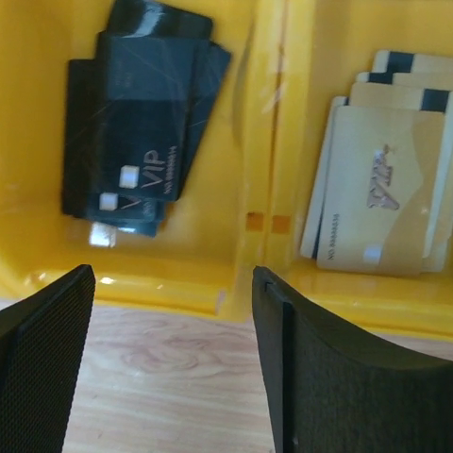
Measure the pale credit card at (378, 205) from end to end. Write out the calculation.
True size ≈ 8.6 cm
Edge pixels: (370, 272), (390, 108)
Size in pixels = √((390 − 370)² + (272 − 108)²) = 165 px
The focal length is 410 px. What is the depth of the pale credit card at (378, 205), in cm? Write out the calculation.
Depth = focal length × true size / size in pixels = 410 × 8.6 / 165 = 21.4 cm
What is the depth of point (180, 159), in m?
0.217
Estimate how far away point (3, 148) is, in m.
0.169
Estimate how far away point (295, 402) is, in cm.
8.8
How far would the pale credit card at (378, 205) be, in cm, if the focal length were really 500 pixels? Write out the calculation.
Depth = focal length × true size / size in pixels = 500 × 8.6 / 165 = 26.1 cm
